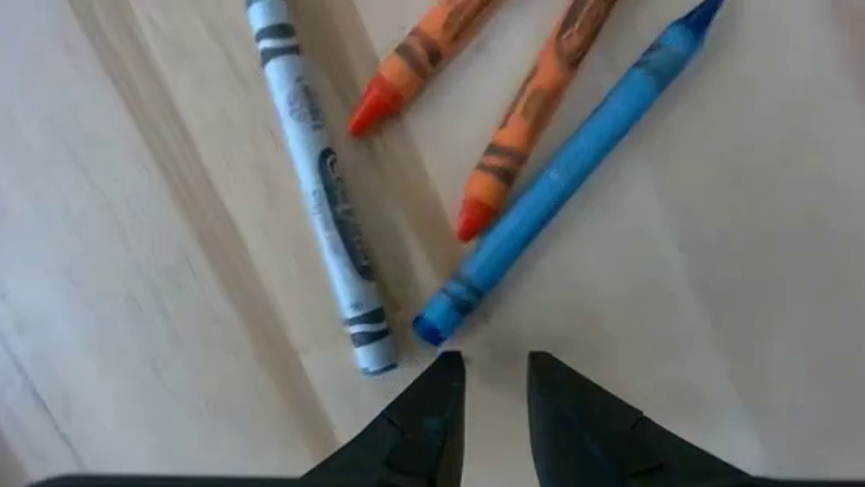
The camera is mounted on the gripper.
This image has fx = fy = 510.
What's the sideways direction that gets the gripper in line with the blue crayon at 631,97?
right

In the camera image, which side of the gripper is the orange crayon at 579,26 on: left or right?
right

